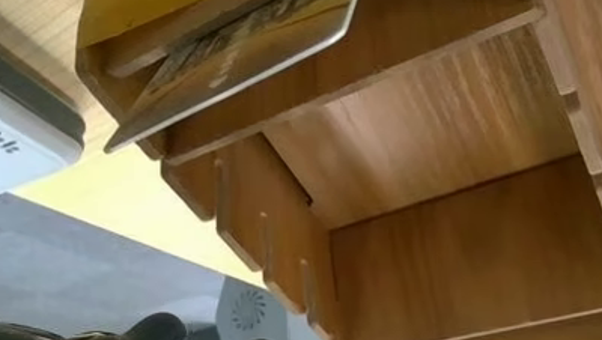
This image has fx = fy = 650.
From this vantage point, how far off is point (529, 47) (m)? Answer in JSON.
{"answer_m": 0.193}
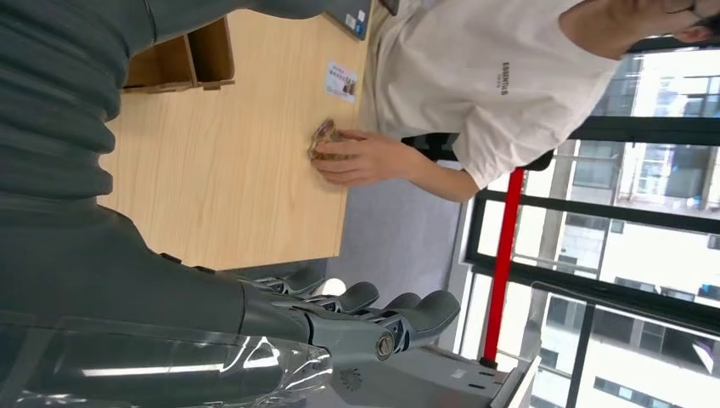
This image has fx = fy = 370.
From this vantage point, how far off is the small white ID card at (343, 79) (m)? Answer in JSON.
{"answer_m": 0.646}
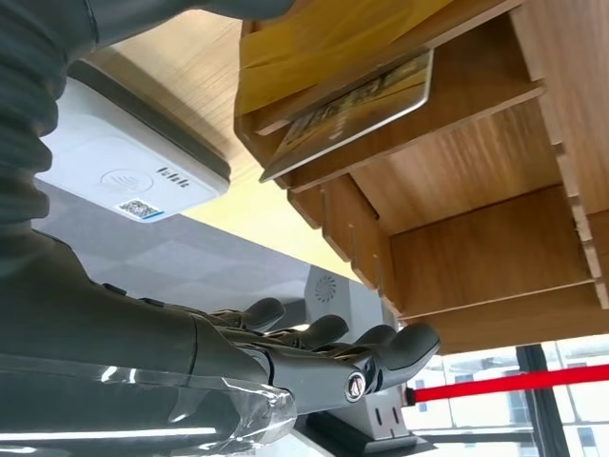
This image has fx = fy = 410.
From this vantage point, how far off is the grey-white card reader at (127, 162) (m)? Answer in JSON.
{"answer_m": 0.241}
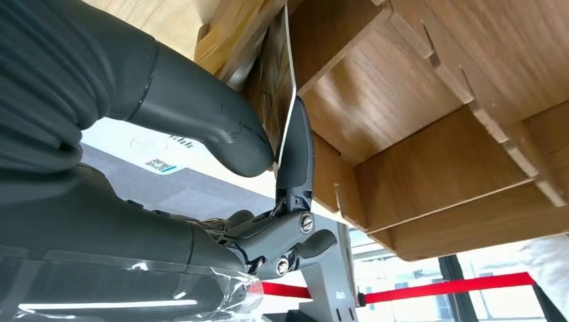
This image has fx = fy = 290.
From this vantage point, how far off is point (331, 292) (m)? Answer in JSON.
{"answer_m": 1.221}
